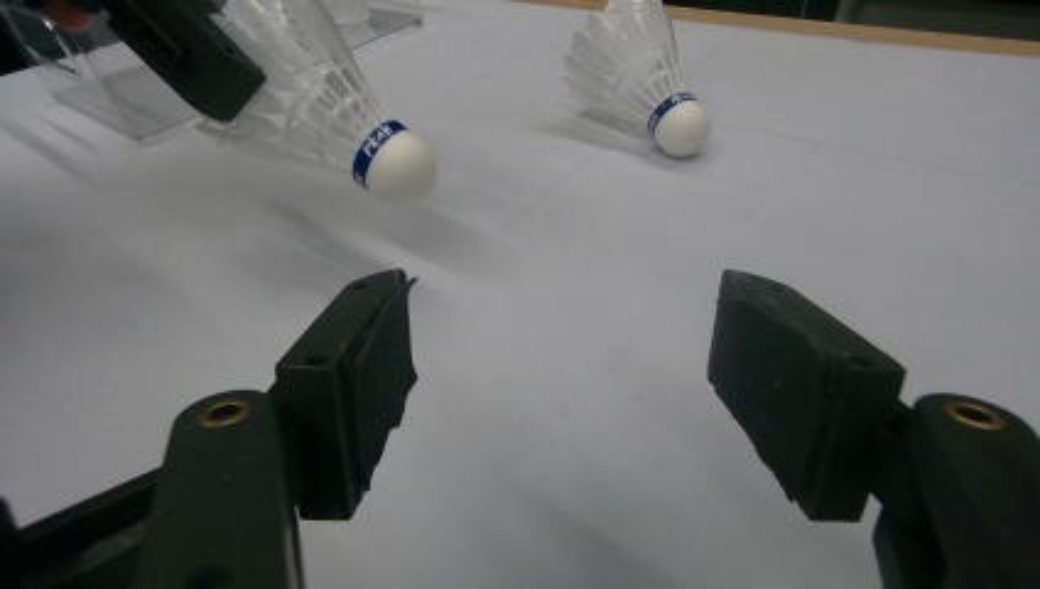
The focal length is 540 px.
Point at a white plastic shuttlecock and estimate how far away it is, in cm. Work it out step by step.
Pixel: (621, 60)
Edges: (585, 104), (676, 67)
Size in pixels = √((676 − 585)² + (104 − 67)²) = 98 px
True size ≈ 4.9 cm
Distance from the camera = focal length × true size ÷ size in pixels = 540 × 4.9 ÷ 98 = 27.0 cm
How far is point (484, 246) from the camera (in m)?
0.220
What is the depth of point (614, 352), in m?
0.172
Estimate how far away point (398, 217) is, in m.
0.241
